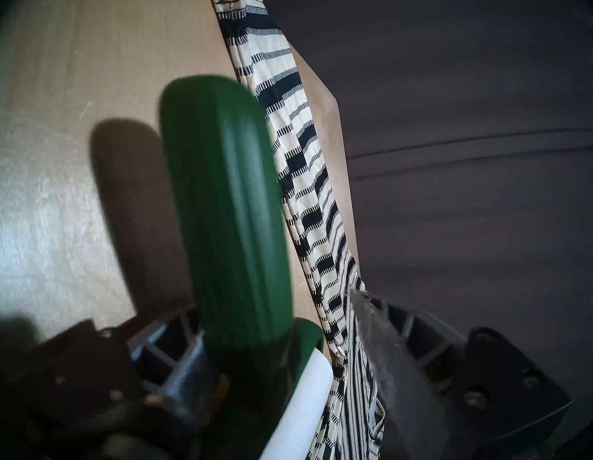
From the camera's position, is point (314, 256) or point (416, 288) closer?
point (314, 256)

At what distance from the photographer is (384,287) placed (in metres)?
1.077

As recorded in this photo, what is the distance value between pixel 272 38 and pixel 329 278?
0.230 metres

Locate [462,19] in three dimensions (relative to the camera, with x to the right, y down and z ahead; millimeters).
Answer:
(618, -789, 718)

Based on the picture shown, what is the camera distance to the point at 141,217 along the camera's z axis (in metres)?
0.087

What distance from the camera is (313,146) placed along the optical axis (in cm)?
26.4

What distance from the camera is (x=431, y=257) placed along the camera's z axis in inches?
38.39

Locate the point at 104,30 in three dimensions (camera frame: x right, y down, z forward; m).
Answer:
(-0.071, -0.072, 0.069)

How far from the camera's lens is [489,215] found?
2.809ft

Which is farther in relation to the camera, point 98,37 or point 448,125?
point 448,125

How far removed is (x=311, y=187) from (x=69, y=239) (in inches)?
7.06

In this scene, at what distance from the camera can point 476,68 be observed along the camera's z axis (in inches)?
29.64

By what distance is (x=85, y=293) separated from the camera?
0.220 ft

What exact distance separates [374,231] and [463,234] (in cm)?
34.8

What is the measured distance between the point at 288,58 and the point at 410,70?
0.877 metres

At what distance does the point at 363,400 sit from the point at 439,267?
0.751 metres

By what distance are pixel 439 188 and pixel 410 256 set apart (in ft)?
0.983

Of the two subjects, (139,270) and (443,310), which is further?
(443,310)

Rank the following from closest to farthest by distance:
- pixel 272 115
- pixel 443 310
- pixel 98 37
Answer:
1. pixel 98 37
2. pixel 272 115
3. pixel 443 310

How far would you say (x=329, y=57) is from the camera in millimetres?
935

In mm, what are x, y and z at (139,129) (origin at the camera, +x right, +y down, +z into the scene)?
(-60, -38, 87)

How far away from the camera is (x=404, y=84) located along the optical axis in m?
0.862

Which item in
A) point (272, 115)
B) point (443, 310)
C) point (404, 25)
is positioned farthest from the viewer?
point (443, 310)
